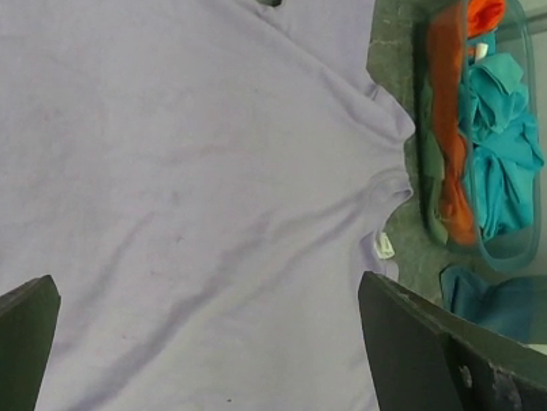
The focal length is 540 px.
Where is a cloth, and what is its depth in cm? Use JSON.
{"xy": [486, 7], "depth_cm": 64.7}
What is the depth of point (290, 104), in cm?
48.7
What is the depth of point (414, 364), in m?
0.108
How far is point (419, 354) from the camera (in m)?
0.106
